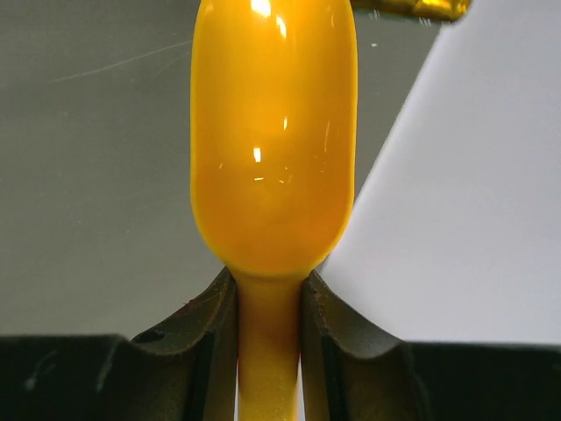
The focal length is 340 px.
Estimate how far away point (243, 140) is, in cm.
10.5
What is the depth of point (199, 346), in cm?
6.4
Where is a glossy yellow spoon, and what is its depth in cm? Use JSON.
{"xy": [273, 66], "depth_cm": 10.2}
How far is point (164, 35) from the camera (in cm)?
25.3
